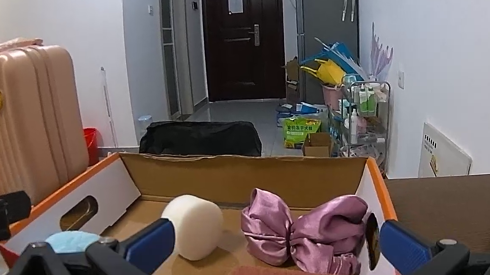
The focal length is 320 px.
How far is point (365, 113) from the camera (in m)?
1.769
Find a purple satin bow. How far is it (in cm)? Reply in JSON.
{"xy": [323, 238], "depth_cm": 25.8}
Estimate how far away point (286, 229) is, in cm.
27.8
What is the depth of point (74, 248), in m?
0.231
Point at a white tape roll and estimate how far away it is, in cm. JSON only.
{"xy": [196, 219], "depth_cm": 27.8}
